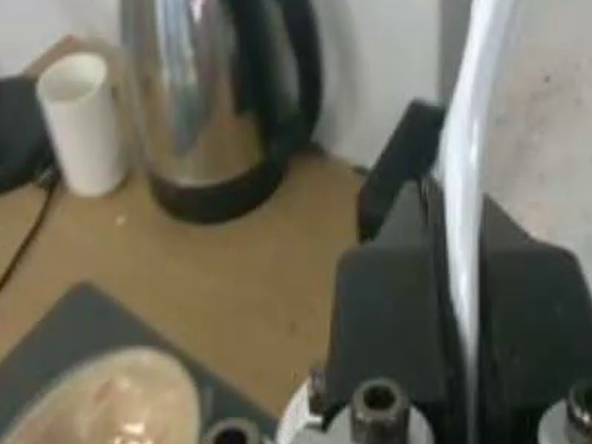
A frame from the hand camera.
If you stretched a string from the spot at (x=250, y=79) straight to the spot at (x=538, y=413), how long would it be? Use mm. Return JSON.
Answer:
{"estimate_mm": 635}
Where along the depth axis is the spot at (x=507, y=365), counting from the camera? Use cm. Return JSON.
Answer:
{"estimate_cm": 9.5}
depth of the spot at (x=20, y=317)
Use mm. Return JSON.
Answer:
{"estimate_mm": 725}
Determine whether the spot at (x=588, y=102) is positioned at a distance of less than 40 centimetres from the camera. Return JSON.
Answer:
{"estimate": true}
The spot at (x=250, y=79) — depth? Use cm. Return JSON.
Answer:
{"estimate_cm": 70.9}
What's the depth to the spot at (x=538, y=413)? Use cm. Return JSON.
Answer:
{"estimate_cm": 8.9}
